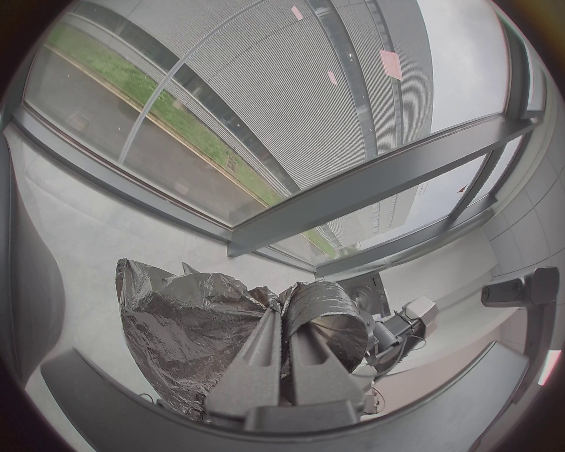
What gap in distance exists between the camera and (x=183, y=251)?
1.959 ft

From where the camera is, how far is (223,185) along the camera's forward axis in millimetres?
622

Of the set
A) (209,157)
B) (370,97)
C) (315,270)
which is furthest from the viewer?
(315,270)

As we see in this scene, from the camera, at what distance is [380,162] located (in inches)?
21.85

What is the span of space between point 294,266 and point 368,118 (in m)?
1.33

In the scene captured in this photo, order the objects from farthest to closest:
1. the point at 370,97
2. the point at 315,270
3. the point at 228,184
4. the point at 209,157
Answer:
the point at 315,270 → the point at 228,184 → the point at 209,157 → the point at 370,97

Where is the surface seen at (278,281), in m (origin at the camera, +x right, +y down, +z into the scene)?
(-0.042, 0.427, 1.163)

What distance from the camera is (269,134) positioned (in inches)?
18.27

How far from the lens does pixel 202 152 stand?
475mm

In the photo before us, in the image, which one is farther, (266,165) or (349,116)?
(266,165)

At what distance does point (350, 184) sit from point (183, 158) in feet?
2.20

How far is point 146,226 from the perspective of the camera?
18.79 inches

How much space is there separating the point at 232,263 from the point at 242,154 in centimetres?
58.3

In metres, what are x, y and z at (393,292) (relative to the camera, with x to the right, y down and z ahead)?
(1.353, 0.804, 1.551)

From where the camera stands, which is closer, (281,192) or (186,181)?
(186,181)

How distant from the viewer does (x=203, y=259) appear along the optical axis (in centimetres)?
67.6

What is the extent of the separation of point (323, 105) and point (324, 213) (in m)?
0.40

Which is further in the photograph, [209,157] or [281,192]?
[281,192]

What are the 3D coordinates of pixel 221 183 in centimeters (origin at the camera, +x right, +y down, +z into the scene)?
(-26.4, -18.7, 60.8)

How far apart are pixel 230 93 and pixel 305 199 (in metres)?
0.51

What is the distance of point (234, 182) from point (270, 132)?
0.26 m

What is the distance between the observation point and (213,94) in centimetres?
32.1

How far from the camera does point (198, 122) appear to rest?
38.1 centimetres
